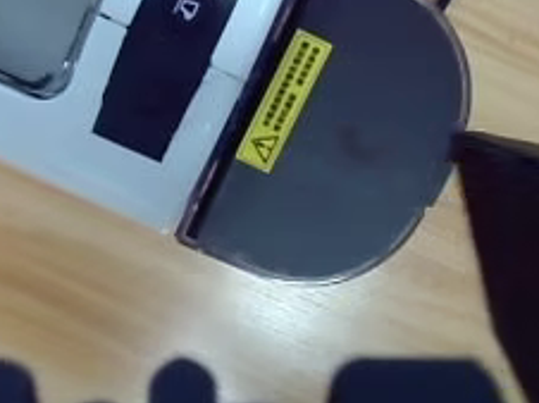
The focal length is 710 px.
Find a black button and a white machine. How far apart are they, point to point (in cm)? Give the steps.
Black button: pixel (163, 63), depth ≈ 17.2 cm
White machine: pixel (72, 3), depth ≈ 17.1 cm
Offset in the image plane ≈ 2.6 cm
Depth offset = 17.2 - 17.1 = 0.1 cm
Total distance = √(offset in the image plane² + depth offset²) = √(2.6² + 0.1²) = 2.6 cm
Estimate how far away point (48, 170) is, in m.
0.188
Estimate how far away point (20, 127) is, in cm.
18.3
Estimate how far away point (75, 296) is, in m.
0.410
